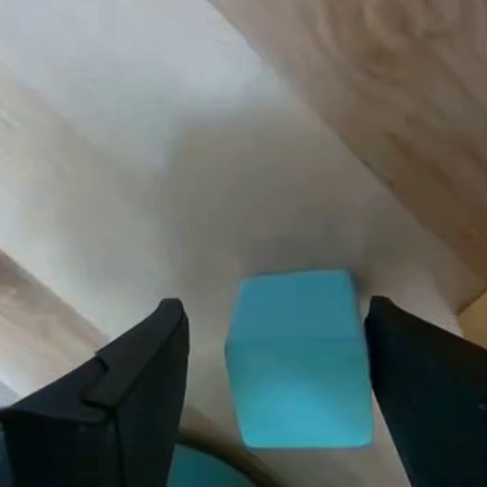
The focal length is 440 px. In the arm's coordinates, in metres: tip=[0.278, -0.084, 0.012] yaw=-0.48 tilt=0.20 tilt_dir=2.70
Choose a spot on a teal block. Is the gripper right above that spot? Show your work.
Teal block: at (296, 352)
Where the gripper would land: (274, 322)
Error right in the picture ≈ 0.007 m
Error up in the picture ≈ 0.005 m (measured in the arm's xy plane; from this camera angle, the point appears below the landing spot)
Picture right, in the arm's axes = (cos(yaw), sin(yaw)) = (cos(-0.48), sin(-0.48)) = (0.887, -0.462)
Picture up, in the arm's axes = (-sin(yaw), cos(yaw)) = (0.462, 0.887)
Move = error right · picture right + error up · picture up = 0.007 · (0.887, -0.462) + 0.005 · (0.462, 0.887) = (0.009, 0.001) m
Target = tip + move = (0.278, -0.084) + (0.009, 0.001) = (0.287, -0.083) m
Distance to move = √(0.009² + 0.001²) = 0.009 m
Lined up (within 0.02 m)? 0.009 < 0.02, so yes
